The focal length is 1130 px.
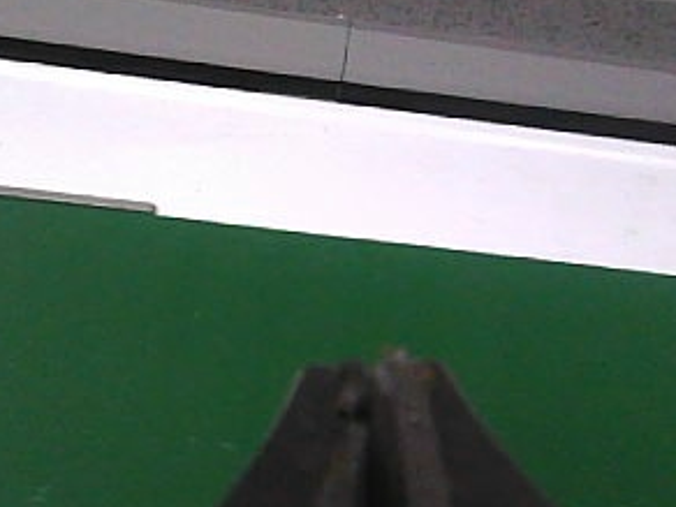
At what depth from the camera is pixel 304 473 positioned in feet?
0.314

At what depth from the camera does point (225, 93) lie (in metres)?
0.647

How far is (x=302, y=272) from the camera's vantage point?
0.445 metres

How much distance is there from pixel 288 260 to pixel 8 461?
13.3cm

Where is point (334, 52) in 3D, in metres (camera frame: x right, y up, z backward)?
(-0.002, 0.114, -0.634)

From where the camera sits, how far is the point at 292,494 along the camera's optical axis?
0.301ft

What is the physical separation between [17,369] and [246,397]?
3.07 inches

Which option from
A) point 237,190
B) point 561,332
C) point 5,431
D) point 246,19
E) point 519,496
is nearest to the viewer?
point 519,496

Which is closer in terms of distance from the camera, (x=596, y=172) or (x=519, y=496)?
(x=519, y=496)

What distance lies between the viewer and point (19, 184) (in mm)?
567

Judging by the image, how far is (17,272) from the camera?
1.398 feet

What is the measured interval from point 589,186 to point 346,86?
0.149 m

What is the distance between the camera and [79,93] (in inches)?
24.70

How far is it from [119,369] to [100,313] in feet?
0.090

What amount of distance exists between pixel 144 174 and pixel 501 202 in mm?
188

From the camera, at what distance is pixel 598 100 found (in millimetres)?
645

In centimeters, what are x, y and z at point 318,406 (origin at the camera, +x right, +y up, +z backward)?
(-0.2, -1.4, -10.8)

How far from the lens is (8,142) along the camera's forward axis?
59.0 centimetres

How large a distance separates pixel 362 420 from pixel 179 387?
0.963 ft

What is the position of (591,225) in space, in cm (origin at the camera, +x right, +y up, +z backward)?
(13.4, 1.5, -59.6)

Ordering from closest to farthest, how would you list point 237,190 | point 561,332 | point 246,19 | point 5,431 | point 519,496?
point 519,496 < point 5,431 < point 561,332 < point 237,190 < point 246,19

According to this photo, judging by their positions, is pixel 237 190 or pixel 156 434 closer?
pixel 156 434

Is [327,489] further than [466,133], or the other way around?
[466,133]
